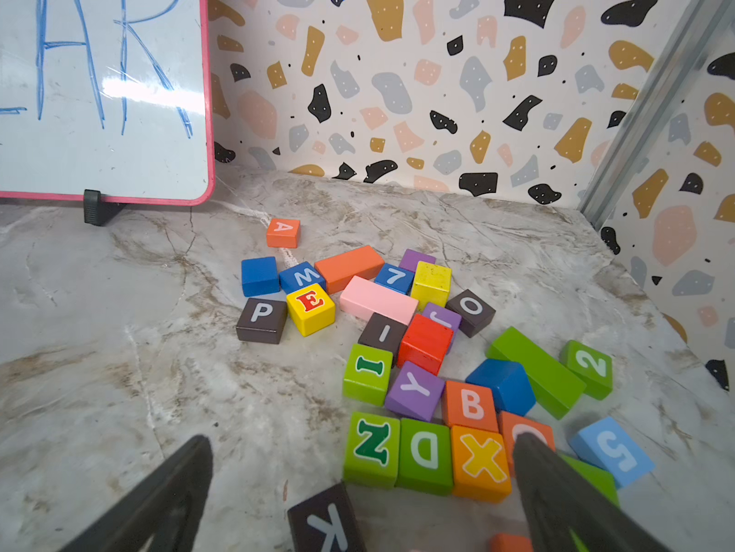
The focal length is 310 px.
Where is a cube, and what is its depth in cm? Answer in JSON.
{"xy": [375, 432], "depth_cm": 17.2}
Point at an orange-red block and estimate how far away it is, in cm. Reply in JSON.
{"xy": [362, 263], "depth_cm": 28.5}
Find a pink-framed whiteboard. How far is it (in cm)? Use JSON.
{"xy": [71, 89], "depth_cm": 29.5}
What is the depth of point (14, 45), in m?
0.284
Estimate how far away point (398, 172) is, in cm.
46.9
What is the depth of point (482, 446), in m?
0.171
